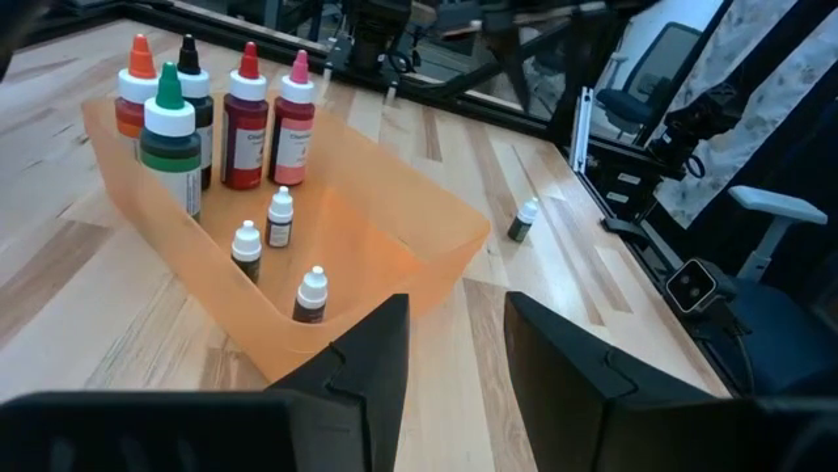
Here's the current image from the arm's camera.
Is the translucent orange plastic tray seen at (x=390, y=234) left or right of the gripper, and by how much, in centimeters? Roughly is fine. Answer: 4 cm to the left or so.
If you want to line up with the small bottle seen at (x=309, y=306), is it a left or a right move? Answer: I'd say left.
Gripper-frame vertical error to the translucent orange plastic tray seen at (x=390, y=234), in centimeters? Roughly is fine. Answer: You'd move 8 cm down.
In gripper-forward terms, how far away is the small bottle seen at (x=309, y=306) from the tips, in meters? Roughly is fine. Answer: 0.13 m.
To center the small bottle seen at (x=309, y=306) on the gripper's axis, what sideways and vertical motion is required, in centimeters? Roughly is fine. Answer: You'd move 8 cm to the left and 7 cm down.
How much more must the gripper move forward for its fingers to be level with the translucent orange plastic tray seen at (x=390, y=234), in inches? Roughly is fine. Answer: 11 in ahead.
